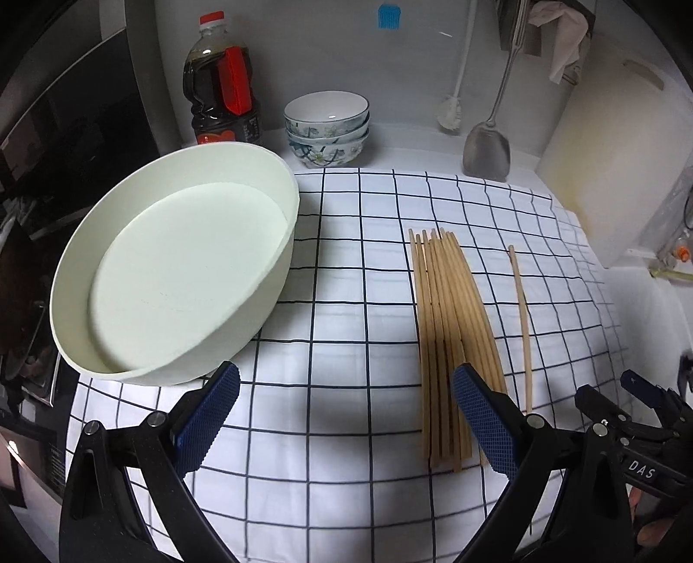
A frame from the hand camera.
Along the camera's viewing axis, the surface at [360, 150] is 0.333 m out.
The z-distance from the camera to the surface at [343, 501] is 0.149 m.
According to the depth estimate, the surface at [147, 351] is 0.181 m from the camera.
